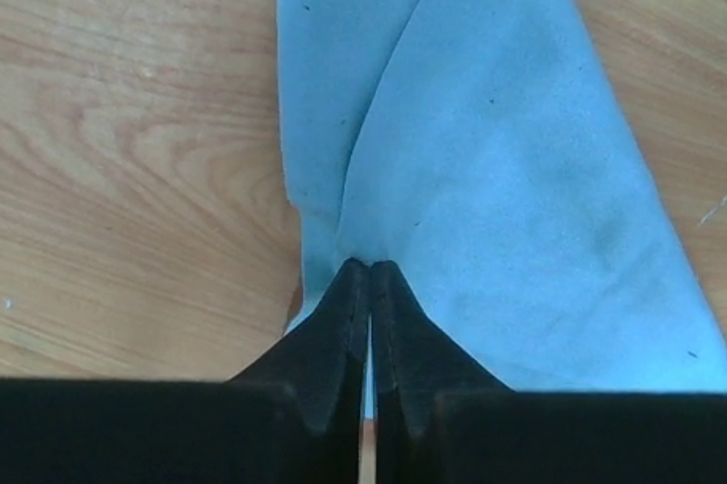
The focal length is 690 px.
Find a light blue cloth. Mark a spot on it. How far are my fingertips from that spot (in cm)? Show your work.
Where the fingertips would meet: pixel (372, 273), depth ≈ 14.9 cm
Light blue cloth: pixel (469, 173), depth ≈ 14.4 cm
Forward = object depth - fingertip depth = 14.4 - 14.9 = -0.5 cm
Right of the fingertips ≈ 2.0 cm
Down from the fingertips ≈ -2.2 cm
Distance = sqrt(forward^2 + right^2 + down^2) = sqrt((-0.5)^2 + 2.0^2 + (-2.2)^2) = 3.0 cm
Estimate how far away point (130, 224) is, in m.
0.145
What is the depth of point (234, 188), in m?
0.143
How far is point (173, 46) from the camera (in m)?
0.129
